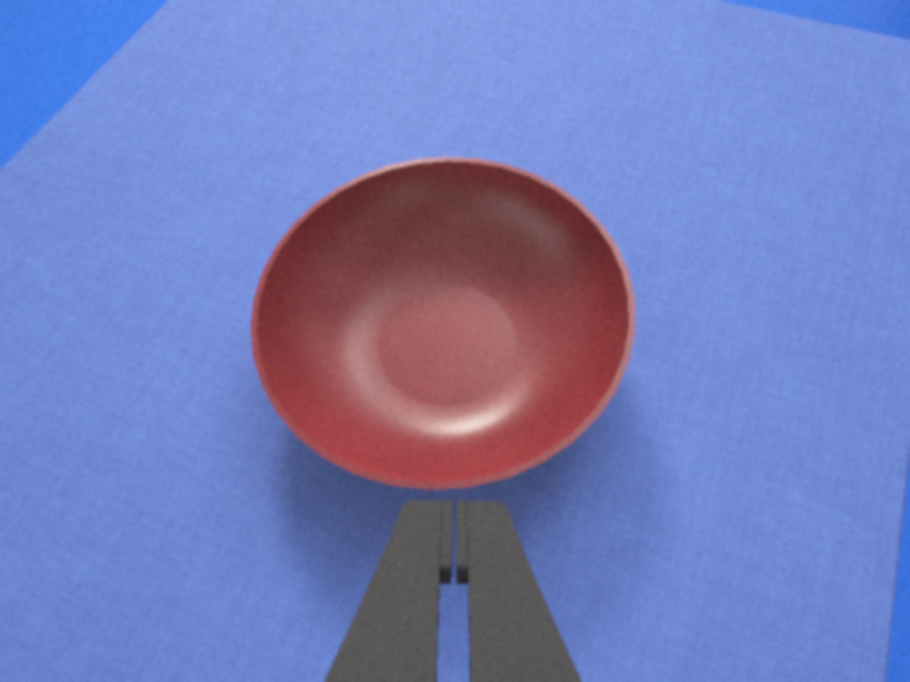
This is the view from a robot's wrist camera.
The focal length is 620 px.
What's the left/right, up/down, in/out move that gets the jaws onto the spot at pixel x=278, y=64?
0.130 m to the left, 0.042 m up and 0.406 m forward to get there.
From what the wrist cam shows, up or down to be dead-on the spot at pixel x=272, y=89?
Up, in the camera frame.
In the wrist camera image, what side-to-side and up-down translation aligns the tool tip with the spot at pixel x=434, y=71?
Go 0.016 m to the left and 0.039 m up.
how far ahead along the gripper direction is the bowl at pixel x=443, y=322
Approximately 0.216 m.
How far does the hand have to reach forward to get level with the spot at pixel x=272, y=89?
About 0.384 m.
